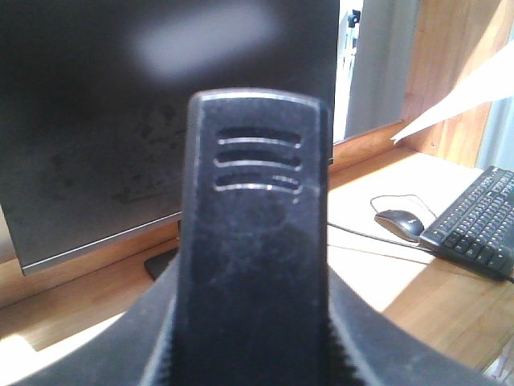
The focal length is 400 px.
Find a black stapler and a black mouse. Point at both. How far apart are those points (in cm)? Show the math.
Black stapler: at (257, 202), depth ≈ 8.0 cm
Black mouse: at (399, 223), depth ≈ 80.4 cm
Difference across the image ≈ 31.8 cm
Depth difference = 80.4 − 8.0 = 72.4 cm
Total distance = √(difference across the image² + depth difference²) = √(31.8² + 72.4²) = 79.1 cm
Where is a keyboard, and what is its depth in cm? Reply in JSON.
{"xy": [475, 226], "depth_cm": 77.2}
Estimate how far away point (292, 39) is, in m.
0.614
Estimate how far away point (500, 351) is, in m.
0.548
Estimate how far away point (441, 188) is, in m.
0.974
